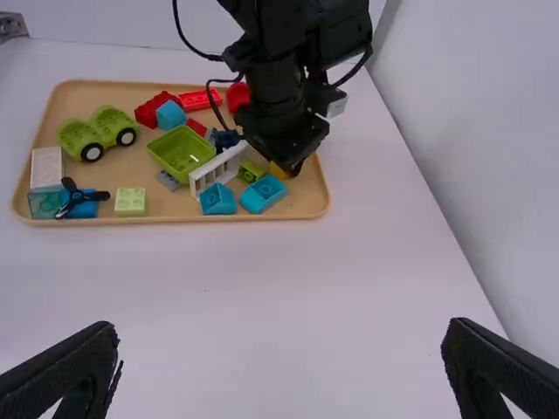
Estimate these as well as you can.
Check whether the green block at (131, 198) measures more than 5 centimetres from side to side.

no

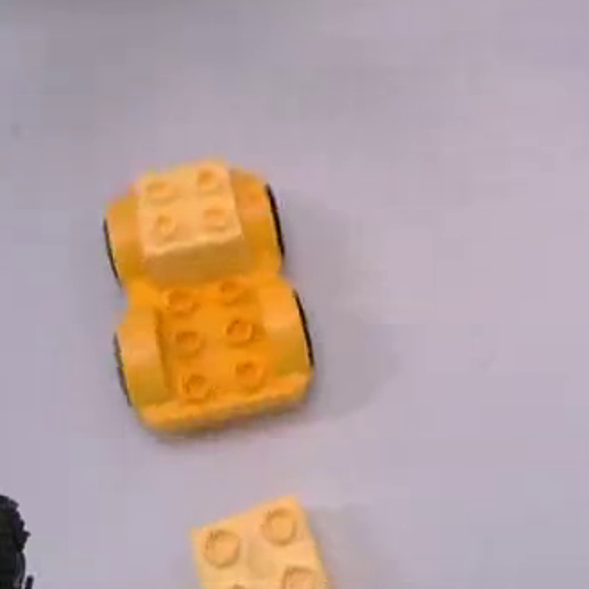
Check whether the yellow block at (190, 222) measures more than 7.9 centimetres from side to side.

no

